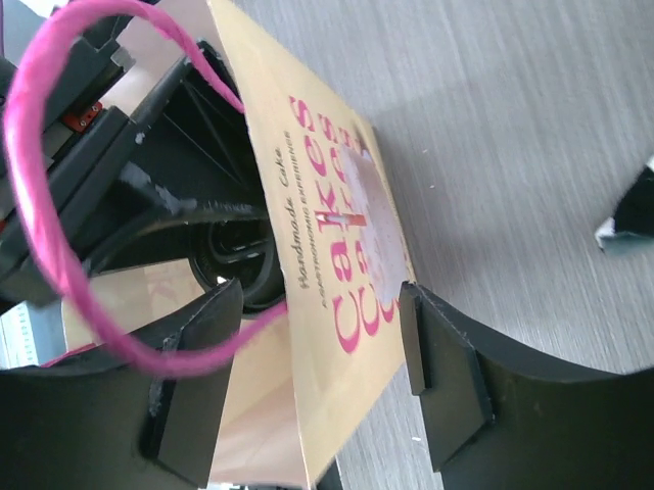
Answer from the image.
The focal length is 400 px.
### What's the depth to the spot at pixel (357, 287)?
Close to 21.3 centimetres.

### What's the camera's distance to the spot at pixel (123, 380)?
The camera is 6.5 centimetres from the spot at pixel (123, 380).

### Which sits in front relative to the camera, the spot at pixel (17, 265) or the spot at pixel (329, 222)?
The spot at pixel (17, 265) is the nearer one.

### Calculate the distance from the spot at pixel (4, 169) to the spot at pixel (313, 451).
It comes to 13.3 centimetres.

